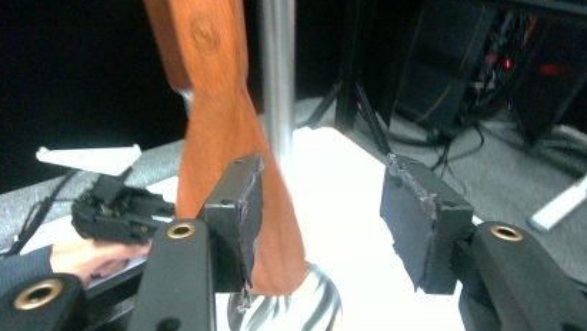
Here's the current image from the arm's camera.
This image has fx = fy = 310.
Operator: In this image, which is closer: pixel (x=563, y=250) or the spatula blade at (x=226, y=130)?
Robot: The spatula blade at (x=226, y=130) is in front.
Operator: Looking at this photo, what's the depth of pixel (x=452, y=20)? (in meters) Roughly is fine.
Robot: 1.33 meters.
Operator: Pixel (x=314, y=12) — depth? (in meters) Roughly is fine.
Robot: Somewhere near 1.44 meters.
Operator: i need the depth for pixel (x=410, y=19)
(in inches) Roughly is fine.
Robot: Estimated at 46 inches.
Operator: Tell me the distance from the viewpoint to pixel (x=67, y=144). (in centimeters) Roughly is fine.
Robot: 112 centimeters, roughly.
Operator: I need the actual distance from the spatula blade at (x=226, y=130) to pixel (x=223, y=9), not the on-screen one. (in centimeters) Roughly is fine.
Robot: It comes to 5 centimeters.
